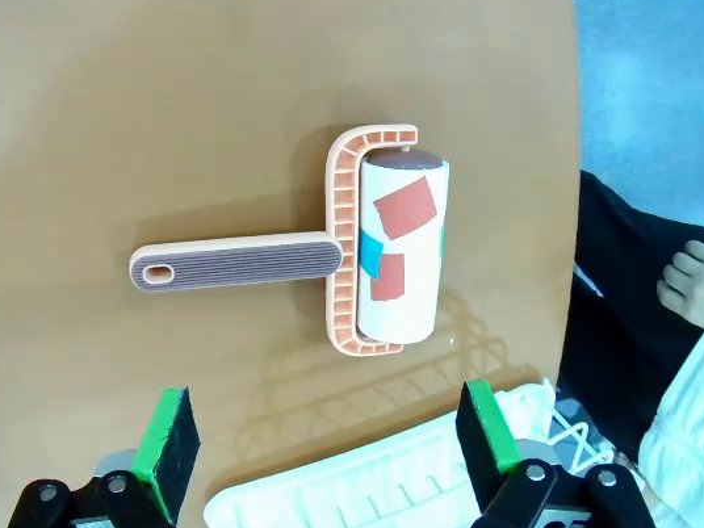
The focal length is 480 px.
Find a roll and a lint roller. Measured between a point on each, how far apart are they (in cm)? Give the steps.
Roll: at (403, 184), depth ≈ 22.7 cm
Lint roller: at (377, 256), depth ≈ 25.0 cm
Gap across the image ≈ 3.6 cm
Depth gap = 25.0 - 22.7 = 2.3 cm
Straight-line distance = sqrt(gap across the image^2 + depth gap^2) = sqrt(3.6^2 + 2.3^2) = 4.3 cm
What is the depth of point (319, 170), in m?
0.259
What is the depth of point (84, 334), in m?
0.254
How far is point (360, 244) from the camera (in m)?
0.256
